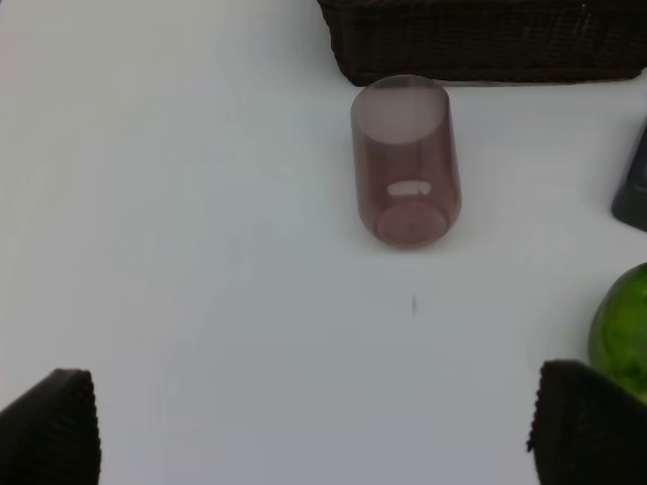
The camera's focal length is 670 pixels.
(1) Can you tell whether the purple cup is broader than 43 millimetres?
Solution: yes
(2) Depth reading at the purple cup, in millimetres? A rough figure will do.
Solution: The purple cup lies at roughly 397 millimetres from the camera.
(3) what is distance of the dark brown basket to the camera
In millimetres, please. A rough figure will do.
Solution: The camera depth at the dark brown basket is 457 millimetres.
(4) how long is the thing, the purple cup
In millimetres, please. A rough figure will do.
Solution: Based on the photo, the length of the purple cup is estimated at 111 millimetres.
